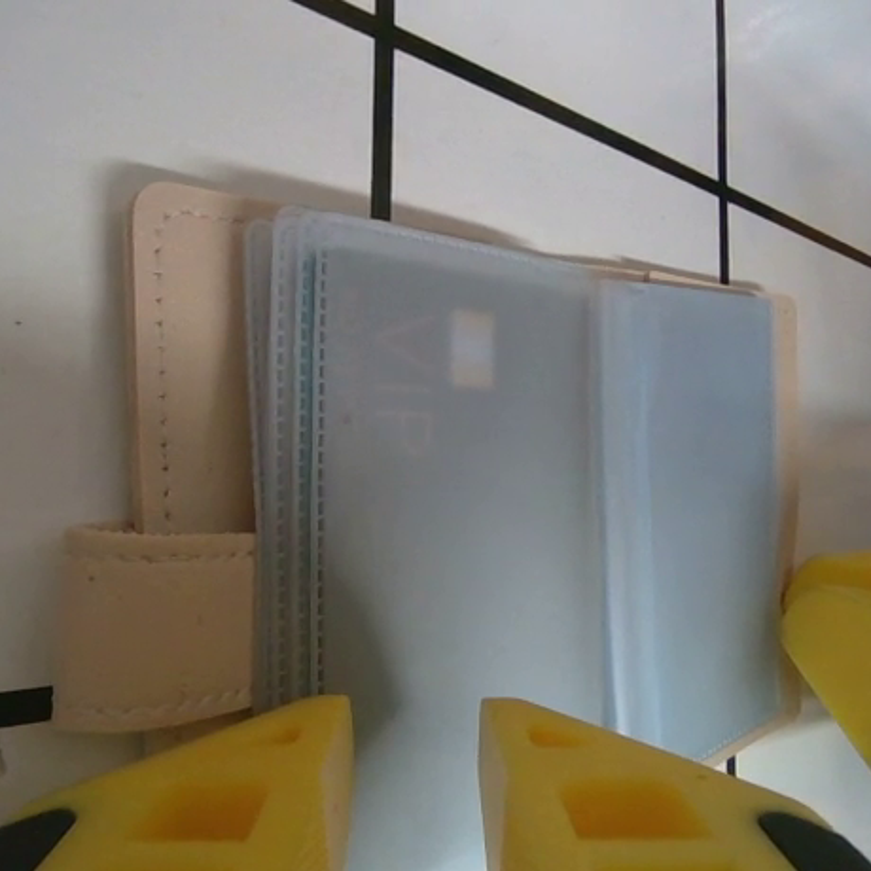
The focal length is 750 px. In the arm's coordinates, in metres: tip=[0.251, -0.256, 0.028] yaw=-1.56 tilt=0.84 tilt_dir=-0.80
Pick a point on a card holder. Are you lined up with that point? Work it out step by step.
Card holder: pixel (447, 493)
Going straight down, the gripper lands at: (378, 718)
Gap right in the image ≈ 0.010 m
Gap up in the image ≈ 0.031 m
Image right, in the arm's axes = (cos(yaw), sin(yaw)) = (cos(-1.56), sin(-1.56)) = (0.011, -1.000)
Image up, in the arm's axes = (-sin(yaw), cos(yaw)) = (1.000, 0.011)
Move = gap right × image right + gap up × image up = 0.010 × (0.011, -1.000) + 0.031 × (1.000, 0.011) = (0.031, -0.010) m
Goal = tip + move = (0.251, -0.256) + (0.031, -0.010) = (0.282, -0.266) m
Length of the move = √(0.031² + (-0.010)²) = 0.033 m
Lined up (within 0.02 m)? 0.033 ≥ 0.02, so no
